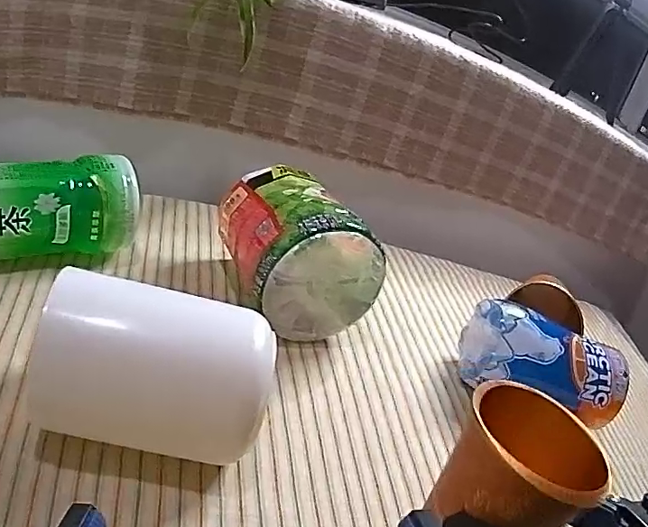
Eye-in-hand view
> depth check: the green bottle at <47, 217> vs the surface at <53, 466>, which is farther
The green bottle at <47, 217>
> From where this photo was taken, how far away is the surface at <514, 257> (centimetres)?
About 61.8 cm
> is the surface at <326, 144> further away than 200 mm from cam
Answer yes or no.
Yes
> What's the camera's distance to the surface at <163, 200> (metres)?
About 0.450 m
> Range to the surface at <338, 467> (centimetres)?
About 27.1 cm
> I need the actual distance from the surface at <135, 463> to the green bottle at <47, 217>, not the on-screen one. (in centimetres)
About 16.2 cm
